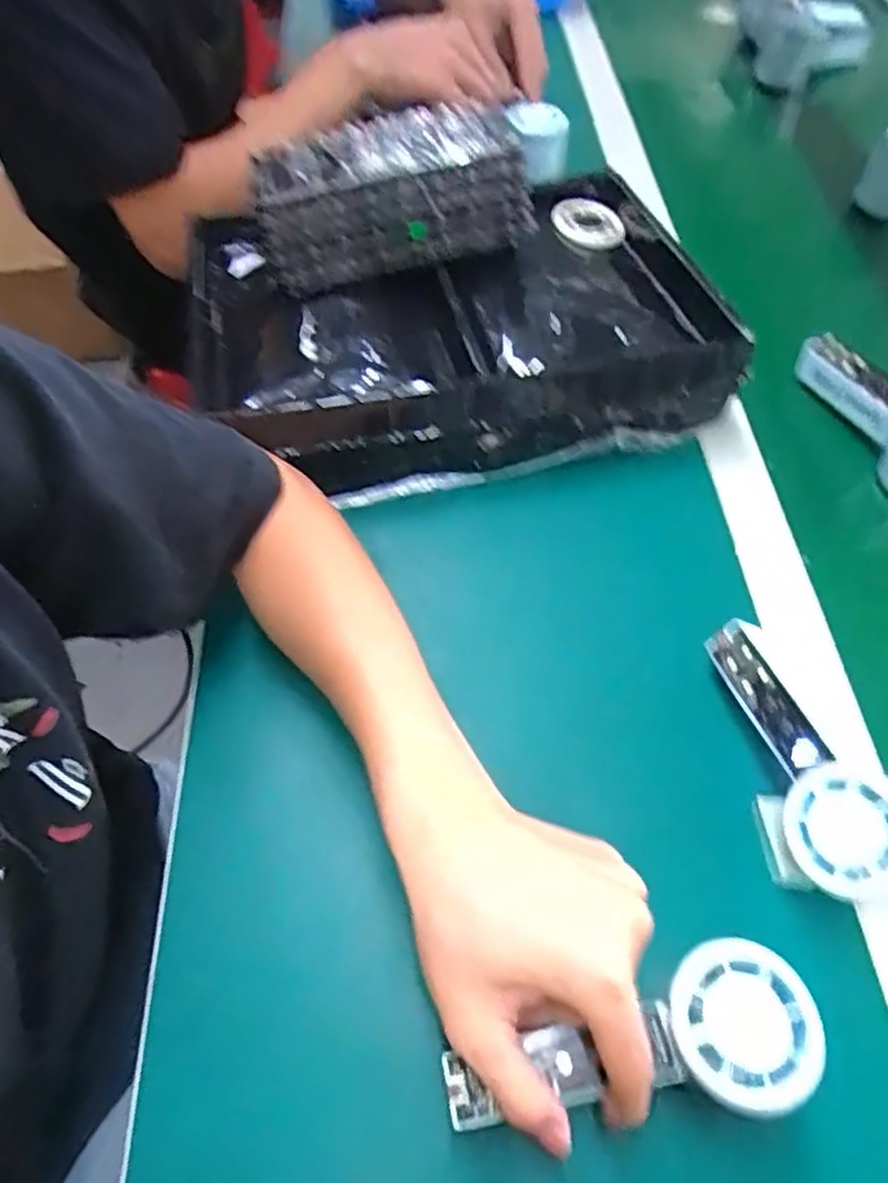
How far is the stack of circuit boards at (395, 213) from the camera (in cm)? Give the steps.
Endpoints: (256, 224), (523, 156)
Physical size ≈ 20.6 cm
Size in pixels = √((523 - 256)² + (224 - 156)²) = 276 px
Focal length ≈ 730 px
Depth = focal length · physical size / size in pixels = 730 · 20.6 / 276 = 54.5 cm
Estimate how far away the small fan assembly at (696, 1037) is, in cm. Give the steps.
Endpoints: (442, 1056), (825, 1039)
Physical size ≈ 15.8 cm
Size in pixels = √((825 - 442)² + (1056 - 1039)²) = 383 px
Depth = focal length · physical size / size in pixels = 730 · 15.8 / 383 = 30.1 cm
